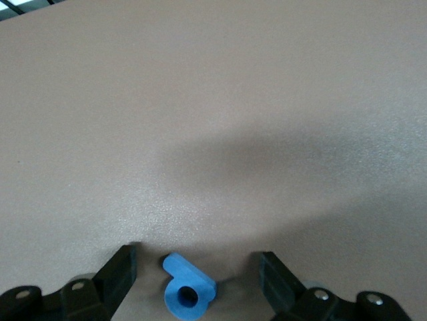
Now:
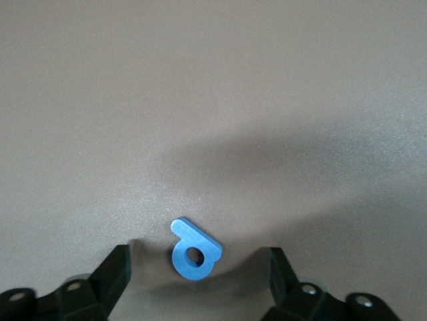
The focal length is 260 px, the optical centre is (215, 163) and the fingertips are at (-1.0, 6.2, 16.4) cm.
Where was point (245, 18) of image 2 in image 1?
[240, 28]
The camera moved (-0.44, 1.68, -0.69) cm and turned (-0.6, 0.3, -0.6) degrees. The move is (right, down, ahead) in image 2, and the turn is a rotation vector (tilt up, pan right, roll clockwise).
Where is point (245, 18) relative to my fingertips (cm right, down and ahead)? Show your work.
In image 1: (240, 28)
Lens distortion: small
Without the rotation = (240, 28) rotated by (0.6, -0.3, 0.6) degrees = (240, 25)
Disparity in y = 25 - 18 = 7 px, too small to triangulate
Depth by eye ≈ 16.5 cm
Right of the camera = (x - centre x) * depth / focal length = (245 - 215) * 16.5 / 260 = 1.9 cm
Down from the camera = (y - centre y) * depth / focal length = (18 - 163) * 16.5 / 260 = -9.2 cm
Offset = (right, down, depth) - fingertips = (1.9, -9.2, 16.5) - (-1.0, 6.2, 16.4) = (2.9, -15.4, 0.1) cm
Would closing now pinch that exact spot? no
